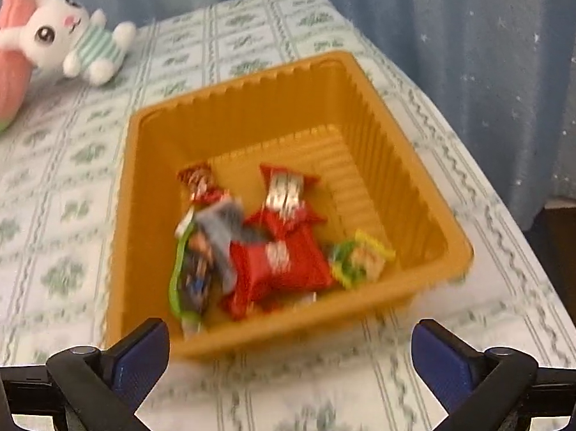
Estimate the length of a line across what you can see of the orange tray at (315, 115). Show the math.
True size: about 21.5 cm
Edges: (113, 248), (422, 165)
Apparent size = sqrt((422 - 113)^2 + (248 - 165)^2) = 320 px
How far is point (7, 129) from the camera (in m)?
0.631
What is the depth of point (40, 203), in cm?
47.8
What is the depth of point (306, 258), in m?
0.315
